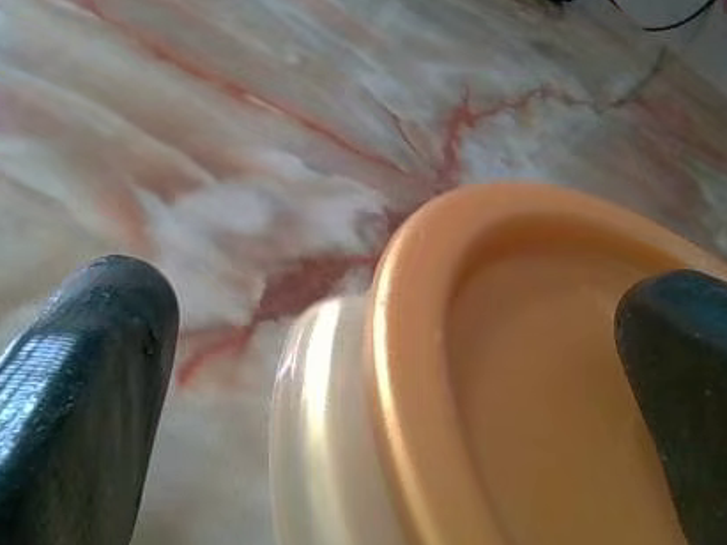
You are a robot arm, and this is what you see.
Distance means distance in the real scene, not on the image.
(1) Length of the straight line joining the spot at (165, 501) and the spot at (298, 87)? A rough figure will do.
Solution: Roughly 182 millimetres.
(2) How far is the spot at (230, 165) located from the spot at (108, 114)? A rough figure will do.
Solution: 37 millimetres
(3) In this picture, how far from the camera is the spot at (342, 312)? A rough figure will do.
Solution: The depth is 102 millimetres.
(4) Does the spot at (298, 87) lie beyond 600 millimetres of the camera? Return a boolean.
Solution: False
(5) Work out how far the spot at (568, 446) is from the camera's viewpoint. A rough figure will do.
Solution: 100 millimetres.
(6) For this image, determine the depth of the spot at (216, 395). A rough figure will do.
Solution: Close to 145 millimetres.
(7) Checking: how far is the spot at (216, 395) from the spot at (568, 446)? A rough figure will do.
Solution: My estimate is 74 millimetres.
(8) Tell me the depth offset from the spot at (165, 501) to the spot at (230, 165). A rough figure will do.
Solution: 88 millimetres more distance.
